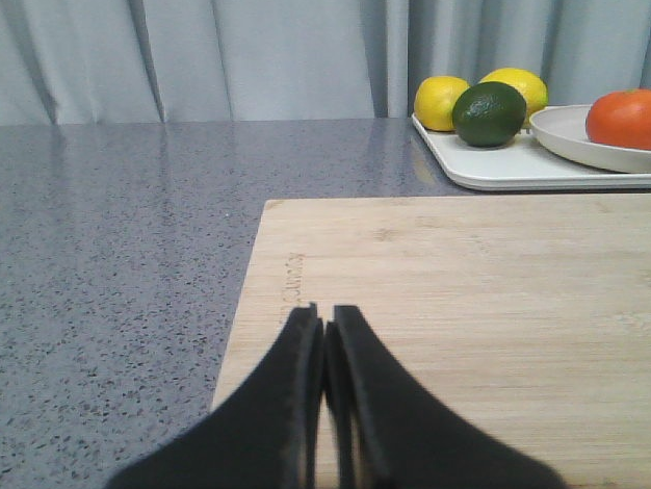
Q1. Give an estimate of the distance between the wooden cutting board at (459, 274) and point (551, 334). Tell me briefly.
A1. Around 59 mm, point to point.

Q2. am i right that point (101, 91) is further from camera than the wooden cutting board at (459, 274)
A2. Yep

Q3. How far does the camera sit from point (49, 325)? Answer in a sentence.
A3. I'd estimate 269 mm.

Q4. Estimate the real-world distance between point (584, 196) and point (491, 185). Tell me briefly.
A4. Straight line: 70 mm.

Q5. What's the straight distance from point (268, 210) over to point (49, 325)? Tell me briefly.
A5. About 150 mm apart.

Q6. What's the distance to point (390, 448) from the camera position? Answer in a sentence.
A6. I'd say 65 mm.

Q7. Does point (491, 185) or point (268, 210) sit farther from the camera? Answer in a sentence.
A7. Point (491, 185) sits farther back.

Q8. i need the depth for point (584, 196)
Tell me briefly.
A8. Depth: 372 mm.

